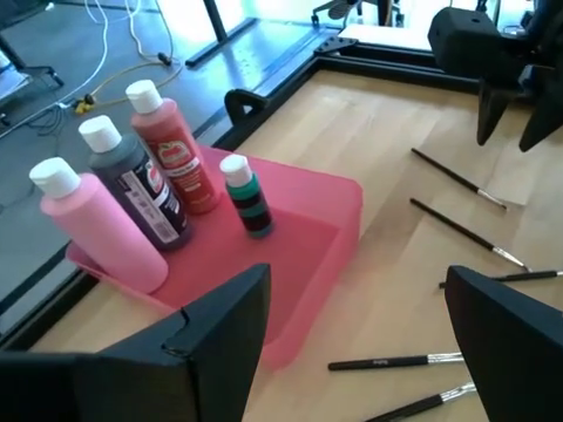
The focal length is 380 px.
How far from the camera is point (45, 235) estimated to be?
6.196 ft

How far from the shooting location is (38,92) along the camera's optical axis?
3.01m

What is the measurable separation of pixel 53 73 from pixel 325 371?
11.167 feet

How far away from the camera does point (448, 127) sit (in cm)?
49.3

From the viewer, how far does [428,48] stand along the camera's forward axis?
60.8cm

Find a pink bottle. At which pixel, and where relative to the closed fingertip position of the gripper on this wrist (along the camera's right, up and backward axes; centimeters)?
(102,225), offset (-17.7, 0.7, -24.2)

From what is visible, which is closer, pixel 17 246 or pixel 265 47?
pixel 17 246

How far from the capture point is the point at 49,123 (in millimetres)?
2650

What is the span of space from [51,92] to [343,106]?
3.06m

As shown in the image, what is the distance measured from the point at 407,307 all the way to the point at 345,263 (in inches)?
3.00

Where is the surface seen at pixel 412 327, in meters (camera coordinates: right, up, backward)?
(0.117, -0.104, -0.326)

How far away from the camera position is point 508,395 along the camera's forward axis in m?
0.07

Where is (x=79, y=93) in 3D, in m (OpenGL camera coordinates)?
(-1.425, 0.838, -2.861)

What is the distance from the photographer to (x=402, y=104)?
21.61 inches

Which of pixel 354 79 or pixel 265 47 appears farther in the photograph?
pixel 265 47

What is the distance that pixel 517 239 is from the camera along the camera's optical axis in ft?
1.17

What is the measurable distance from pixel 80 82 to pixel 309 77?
2851mm

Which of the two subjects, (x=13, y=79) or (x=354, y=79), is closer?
(x=354, y=79)
